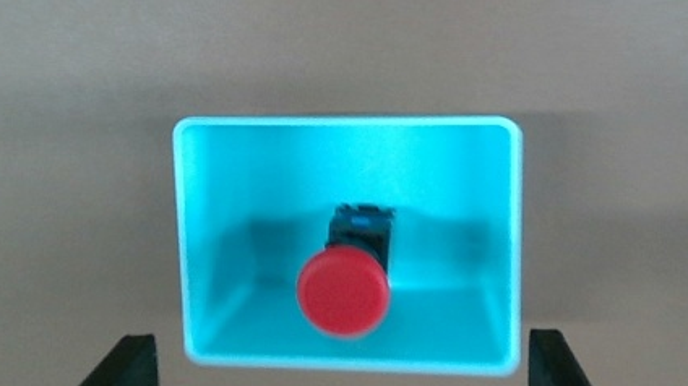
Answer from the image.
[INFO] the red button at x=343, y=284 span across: 3.8 cm
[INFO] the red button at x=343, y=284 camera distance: 25.2 cm
